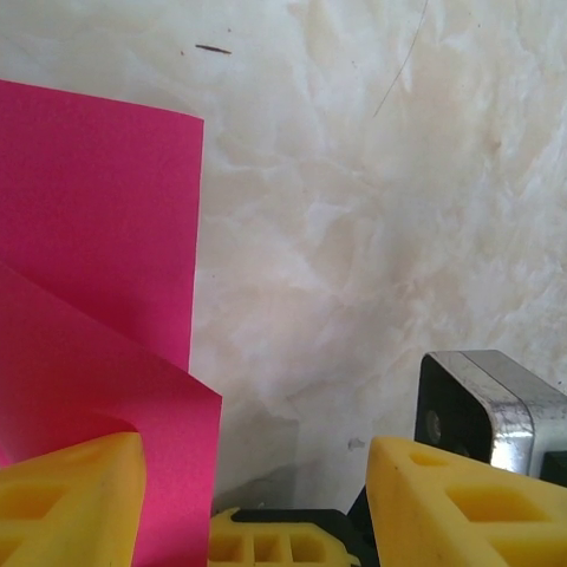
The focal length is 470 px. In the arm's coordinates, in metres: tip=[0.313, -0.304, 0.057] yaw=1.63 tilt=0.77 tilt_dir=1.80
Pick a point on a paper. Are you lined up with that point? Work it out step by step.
Paper: at (41, 207)
Spot straight below the gripper: (219, 430)
Error right in the image ≈ -0.021 m
Error up in the image ≈ 0.048 m
Image right, in the arm's axes = (cos(yaw), sin(yaw)) = (cos(1.63), sin(1.63)) = (-0.059, 0.998)
Image up, in the arm's axes = (-sin(yaw), cos(yaw)) = (-0.998, -0.059)
Move = error right · image right + error up · image up = -0.021 · (-0.059, 0.998) + 0.048 · (-0.998, -0.059) = (-0.047, -0.024) m
Target = tip + move = (0.313, -0.304) + (-0.047, -0.024) = (0.266, -0.328) m
Length of the move = √((-0.047)² + (-0.024)²) = 0.053 m
Lined up (within 0.02 m)? 0.053 ≥ 0.02, so no
